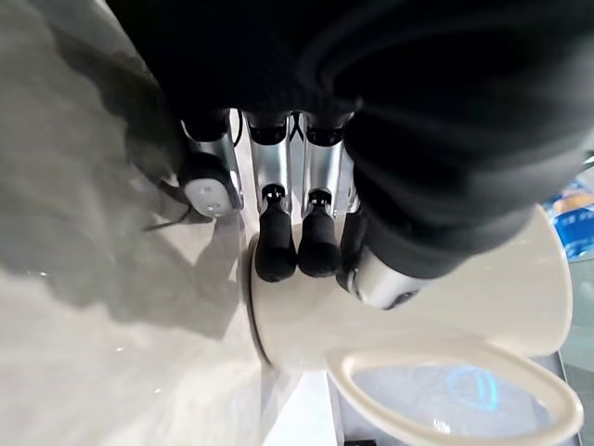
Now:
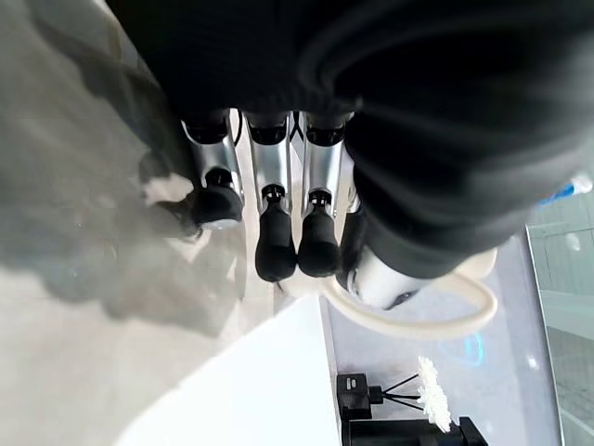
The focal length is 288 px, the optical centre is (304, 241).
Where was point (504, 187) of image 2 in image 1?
on the gripper
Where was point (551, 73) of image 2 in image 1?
on the gripper
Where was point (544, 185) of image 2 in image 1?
on the gripper
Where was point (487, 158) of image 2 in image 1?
on the gripper
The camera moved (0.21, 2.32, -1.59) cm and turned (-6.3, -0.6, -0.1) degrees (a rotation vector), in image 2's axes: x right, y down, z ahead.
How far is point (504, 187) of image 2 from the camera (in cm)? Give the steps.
Same point in image 1: it moves with the camera, so can't triangulate
Depth ≈ 5.2 cm
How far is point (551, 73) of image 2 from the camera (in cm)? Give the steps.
Same point in image 1: it moves with the camera, so can't triangulate
Depth ≈ 3.9 cm
